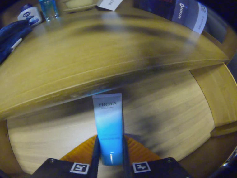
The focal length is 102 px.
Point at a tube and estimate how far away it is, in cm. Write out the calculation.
Position in the image: (108, 126)
Endpoints: (96, 130), (123, 129)
Apparent size = √((123 - 96)² + (130 - 129)²) = 27 px
Actual size ≈ 3.7 cm
Distance from the camera = focal length × actual size / apparent size = 102 × 3.7 / 27 = 14.0 cm
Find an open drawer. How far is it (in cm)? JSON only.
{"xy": [165, 120], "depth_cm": 15.0}
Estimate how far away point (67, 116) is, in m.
0.16
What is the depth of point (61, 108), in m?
0.16
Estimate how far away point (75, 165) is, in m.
0.06
